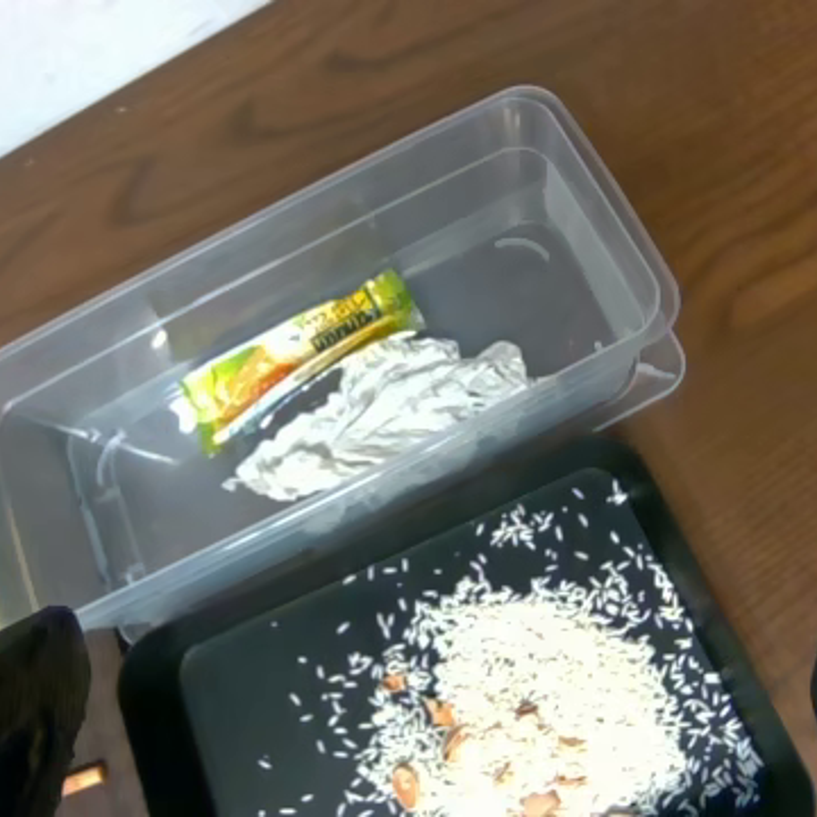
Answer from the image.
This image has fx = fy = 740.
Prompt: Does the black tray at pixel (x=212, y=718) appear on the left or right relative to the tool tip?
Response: left

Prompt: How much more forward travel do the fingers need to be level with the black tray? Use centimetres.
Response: 19.9

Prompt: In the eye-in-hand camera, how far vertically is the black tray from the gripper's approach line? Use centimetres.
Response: 22.7 down

